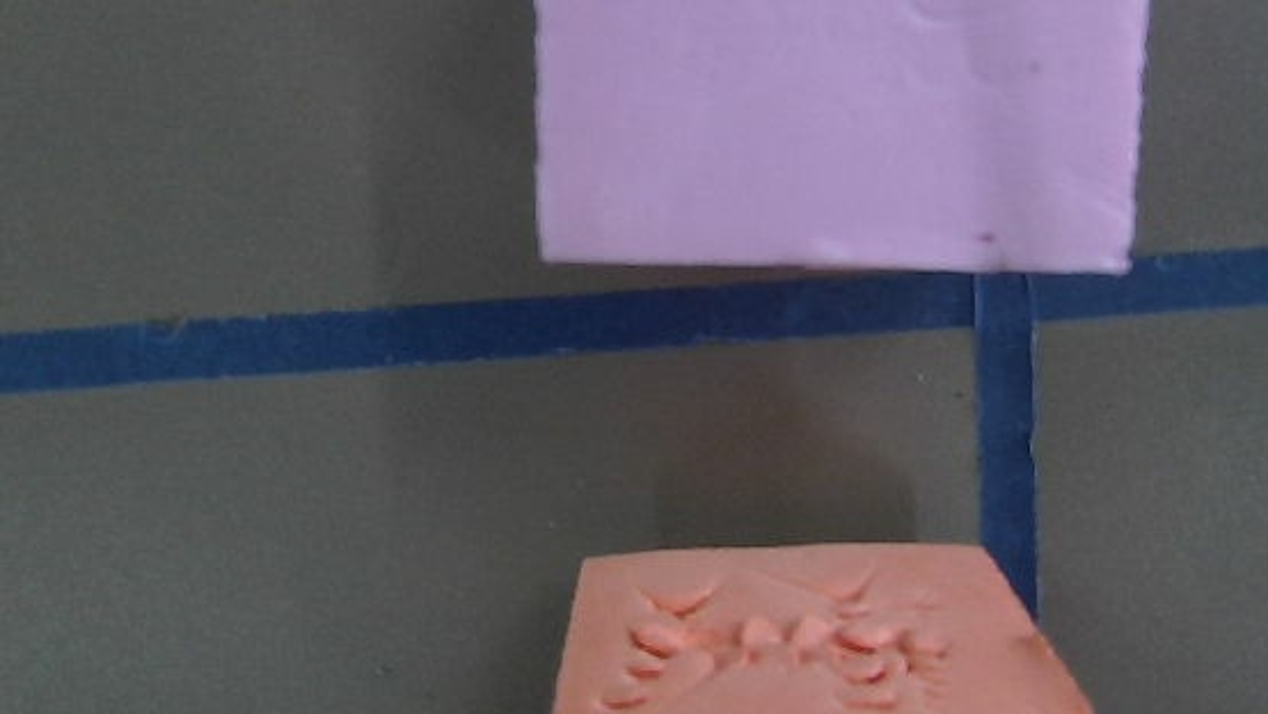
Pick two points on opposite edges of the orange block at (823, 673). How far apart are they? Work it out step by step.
Actual size ≈ 6.0 cm
Endpoints: (559, 673), (1070, 673)
Size in the image = 1070 - 559 = 511 px
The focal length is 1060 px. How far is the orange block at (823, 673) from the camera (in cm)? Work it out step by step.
Distance from the camera = focal length * actual size / size in the image = 1060 * 6.0 / 511 = 12.4 cm
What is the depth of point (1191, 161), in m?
0.17
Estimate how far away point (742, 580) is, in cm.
14.3
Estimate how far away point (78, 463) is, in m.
0.17
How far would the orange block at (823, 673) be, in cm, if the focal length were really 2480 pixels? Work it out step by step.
Distance from the camera = focal length * actual size / size in the image = 2480 * 6.0 / 511 = 29.1 cm
